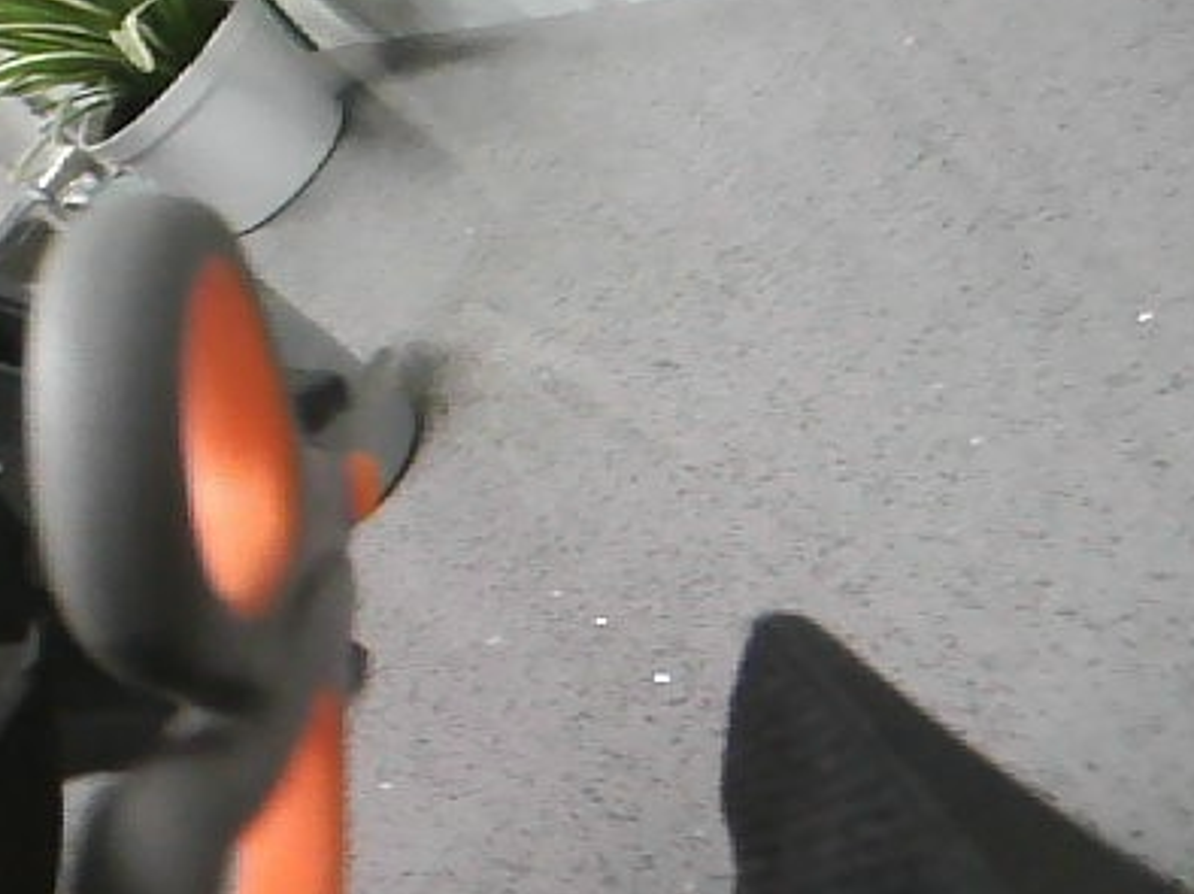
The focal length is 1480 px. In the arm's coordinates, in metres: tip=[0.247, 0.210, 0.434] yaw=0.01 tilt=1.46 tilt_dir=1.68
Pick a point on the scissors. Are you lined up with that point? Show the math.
Scissors: at (192, 519)
Going straight down, the gripper lands at: (405, 738)
Error right in the image ≈ 0.001 m
Error up in the image ≈ 0.002 m
Image right, in the arm's axes = (cos(yaw), sin(yaw)) = (cos(0.01), sin(0.01)) = (1.000, 0.010)
Image up, in the arm's axes = (-sin(yaw), cos(yaw)) = (-0.010, 1.000)
Move = error right × image right + error up × image up = 0.001 × (1.000, 0.010) + 0.002 × (-0.010, 1.000) = (0.001, 0.002) m
New position = tip + move = (0.247, 0.210) + (0.001, 0.002) = (0.248, 0.212) m
Distance to move = √(0.001² + 0.002²) = 0.002 m
Lined up (within 0.02 m)? 0.002 < 0.02, so yes
